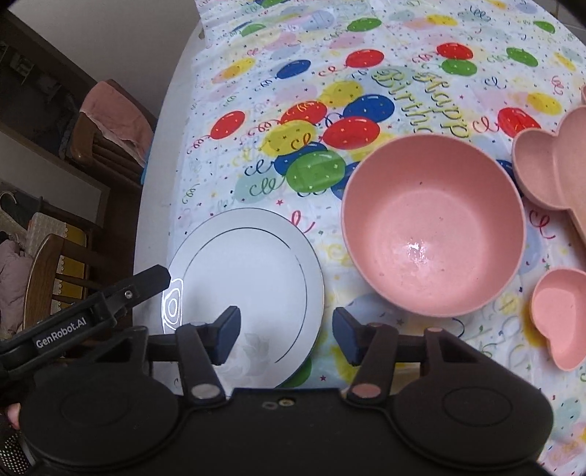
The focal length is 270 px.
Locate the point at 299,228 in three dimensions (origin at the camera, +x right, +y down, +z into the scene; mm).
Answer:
(10, -17, 223)

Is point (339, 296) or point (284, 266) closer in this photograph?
point (339, 296)

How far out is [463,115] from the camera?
7.54 inches

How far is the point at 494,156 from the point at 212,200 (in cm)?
27.2

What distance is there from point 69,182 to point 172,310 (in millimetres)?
1913

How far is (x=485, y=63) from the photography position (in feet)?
0.634

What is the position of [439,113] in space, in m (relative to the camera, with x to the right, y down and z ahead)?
(0.141, -0.126, 0.202)

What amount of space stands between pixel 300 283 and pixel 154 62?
0.966 m

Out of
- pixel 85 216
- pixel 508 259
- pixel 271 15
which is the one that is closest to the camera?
pixel 508 259

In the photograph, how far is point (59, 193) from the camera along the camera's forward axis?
4.331 ft

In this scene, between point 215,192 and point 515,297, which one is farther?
point 215,192

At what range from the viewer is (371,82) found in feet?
0.787

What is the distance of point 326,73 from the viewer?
0.877 feet

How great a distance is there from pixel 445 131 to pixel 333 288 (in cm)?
17.1

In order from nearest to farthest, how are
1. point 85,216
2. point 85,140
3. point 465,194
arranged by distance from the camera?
point 465,194 < point 85,140 < point 85,216

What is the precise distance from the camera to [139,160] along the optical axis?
79.5 cm

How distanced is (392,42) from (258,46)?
0.678 ft

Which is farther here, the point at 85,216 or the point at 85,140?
the point at 85,216

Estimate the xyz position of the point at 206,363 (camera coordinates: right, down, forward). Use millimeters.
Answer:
(-22, 31, 68)

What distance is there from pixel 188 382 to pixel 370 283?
10.3cm

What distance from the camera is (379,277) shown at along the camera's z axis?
17.9 cm

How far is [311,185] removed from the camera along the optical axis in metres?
0.230

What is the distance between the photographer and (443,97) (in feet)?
0.671
